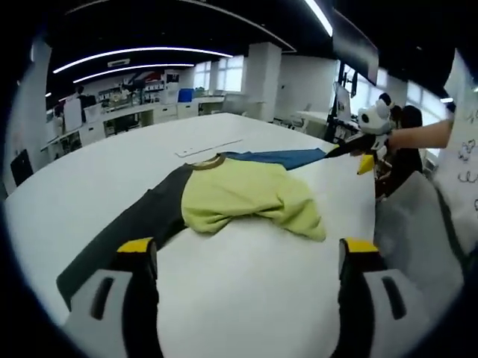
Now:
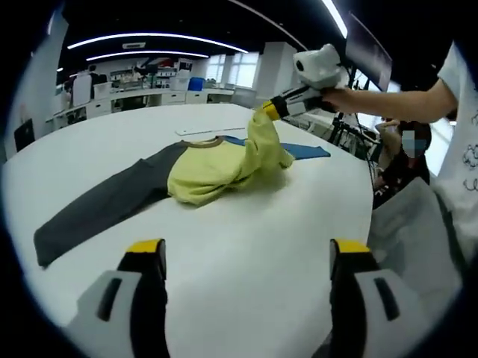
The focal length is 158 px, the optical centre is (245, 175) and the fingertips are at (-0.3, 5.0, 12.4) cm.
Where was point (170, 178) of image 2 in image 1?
[183, 207]
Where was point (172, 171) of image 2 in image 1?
[183, 198]
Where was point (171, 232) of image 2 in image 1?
[190, 261]
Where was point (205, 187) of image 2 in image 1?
[219, 213]
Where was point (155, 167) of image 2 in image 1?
[165, 196]
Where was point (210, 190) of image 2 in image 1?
[224, 215]
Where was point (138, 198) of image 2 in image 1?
[156, 233]
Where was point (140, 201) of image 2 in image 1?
[159, 236]
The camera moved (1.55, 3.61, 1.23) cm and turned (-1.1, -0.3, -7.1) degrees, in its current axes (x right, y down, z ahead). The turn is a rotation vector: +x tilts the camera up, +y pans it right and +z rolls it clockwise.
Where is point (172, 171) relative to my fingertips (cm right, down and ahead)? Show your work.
In image 1: (183, 198)
Lens distortion: too large to triangulate
Estimated depth ≈ 29.6 cm
Right of the camera ≈ -14.8 cm
Down from the camera ≈ -1.0 cm
Offset = (right, down, depth) - fingertips = (-14.8, -1.0, 29.6) - (-0.3, 5.0, 12.4) = (-14.5, -6.0, 17.2) cm
Between the fingers? no
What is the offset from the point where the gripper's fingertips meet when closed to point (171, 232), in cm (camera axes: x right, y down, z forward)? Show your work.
In image 1: (190, 261)
Lens distortion: too large to triangulate
Estimated depth ≈ 18.9 cm
Right of the camera ≈ -10.2 cm
Down from the camera ≈ 7.7 cm
Offset = (right, down, depth) - fingertips = (-10.2, 7.7, 18.9) - (-0.3, 5.0, 12.4) = (-9.9, 2.7, 6.5) cm
Between the fingers? no
